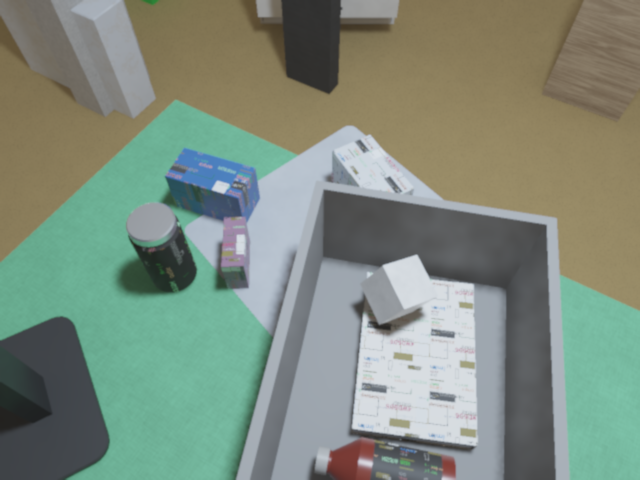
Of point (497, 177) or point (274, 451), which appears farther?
point (497, 177)

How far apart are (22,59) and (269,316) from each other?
6.897 ft

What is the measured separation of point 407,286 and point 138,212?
361 mm

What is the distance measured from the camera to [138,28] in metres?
2.36

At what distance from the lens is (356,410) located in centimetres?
65.9

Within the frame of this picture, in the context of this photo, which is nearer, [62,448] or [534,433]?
[534,433]

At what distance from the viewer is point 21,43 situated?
6.815 ft

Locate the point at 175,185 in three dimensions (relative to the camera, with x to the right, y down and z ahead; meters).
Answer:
(-0.222, -0.084, 0.811)

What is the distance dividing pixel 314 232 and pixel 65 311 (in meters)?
0.40

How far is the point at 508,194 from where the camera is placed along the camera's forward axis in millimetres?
1846

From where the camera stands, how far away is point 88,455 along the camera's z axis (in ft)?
2.12

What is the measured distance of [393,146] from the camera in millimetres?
1971

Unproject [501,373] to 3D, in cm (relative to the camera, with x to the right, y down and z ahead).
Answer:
(24.4, 18.0, 70.9)

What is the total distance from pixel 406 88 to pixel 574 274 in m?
0.98

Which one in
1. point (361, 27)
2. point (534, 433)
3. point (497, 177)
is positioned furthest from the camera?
point (361, 27)

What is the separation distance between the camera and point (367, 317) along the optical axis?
0.73 metres

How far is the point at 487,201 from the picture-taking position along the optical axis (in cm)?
183.0
